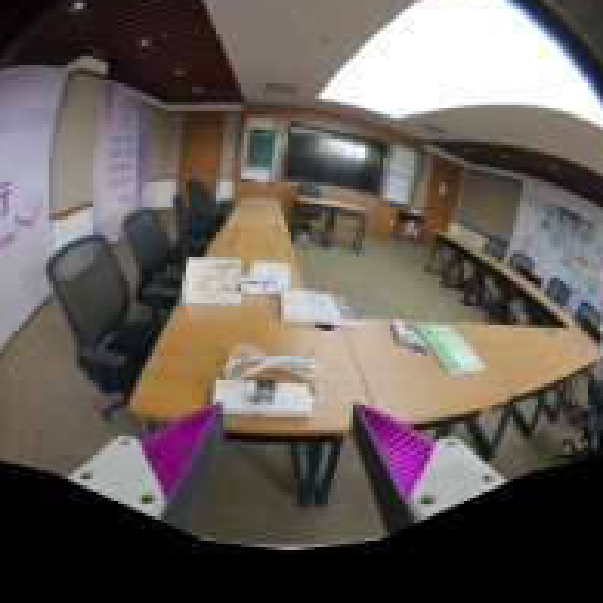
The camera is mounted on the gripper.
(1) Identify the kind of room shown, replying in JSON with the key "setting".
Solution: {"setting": "meeting room"}
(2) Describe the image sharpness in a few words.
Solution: Slightly blurry, low resolution
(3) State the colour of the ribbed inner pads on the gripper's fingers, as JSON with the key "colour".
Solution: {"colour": "magenta"}
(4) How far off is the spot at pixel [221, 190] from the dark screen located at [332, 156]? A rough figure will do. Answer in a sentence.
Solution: I'd say 2.6 metres.
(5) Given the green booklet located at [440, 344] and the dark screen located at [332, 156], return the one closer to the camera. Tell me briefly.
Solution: the green booklet
